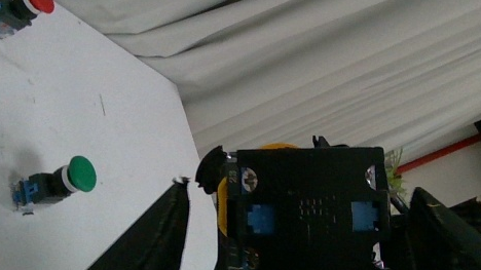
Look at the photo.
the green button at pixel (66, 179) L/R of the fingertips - left
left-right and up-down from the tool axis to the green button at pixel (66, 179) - left 194 millimetres; down 197 millimetres
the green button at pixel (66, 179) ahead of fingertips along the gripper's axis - 227 millimetres
